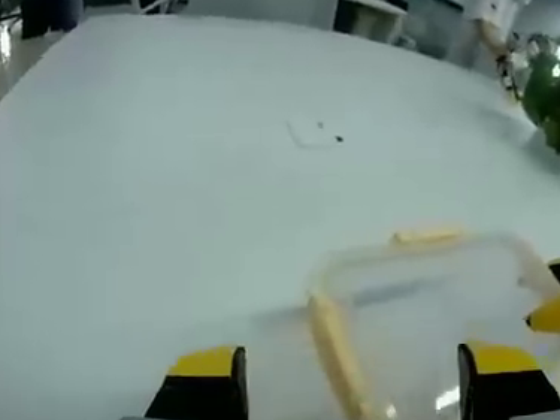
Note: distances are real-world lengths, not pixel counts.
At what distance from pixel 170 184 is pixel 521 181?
20.76 inches

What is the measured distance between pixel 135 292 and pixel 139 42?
0.534 meters

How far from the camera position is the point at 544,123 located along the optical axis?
0.504m

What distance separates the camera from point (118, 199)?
25.1 cm

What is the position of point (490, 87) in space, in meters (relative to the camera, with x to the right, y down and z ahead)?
(0.778, -0.475, 0.944)

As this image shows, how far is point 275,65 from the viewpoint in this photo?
0.533 meters

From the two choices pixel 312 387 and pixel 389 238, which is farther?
pixel 389 238

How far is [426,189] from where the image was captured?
343mm

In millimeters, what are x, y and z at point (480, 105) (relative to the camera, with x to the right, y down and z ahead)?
(519, -283, 685)

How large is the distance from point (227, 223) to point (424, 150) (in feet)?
1.006

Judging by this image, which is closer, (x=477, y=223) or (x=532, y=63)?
(x=477, y=223)

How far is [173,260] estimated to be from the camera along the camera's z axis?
8.74 inches

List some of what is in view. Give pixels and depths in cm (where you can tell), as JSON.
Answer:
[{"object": "table", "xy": [136, 171], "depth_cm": 27.9}, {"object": "box", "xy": [427, 328]}]

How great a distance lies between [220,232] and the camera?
0.815 ft

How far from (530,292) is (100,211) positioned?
1.138 feet

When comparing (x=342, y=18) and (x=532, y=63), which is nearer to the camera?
(x=532, y=63)

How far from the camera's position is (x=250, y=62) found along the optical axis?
1.710 feet

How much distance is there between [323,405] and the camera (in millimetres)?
164
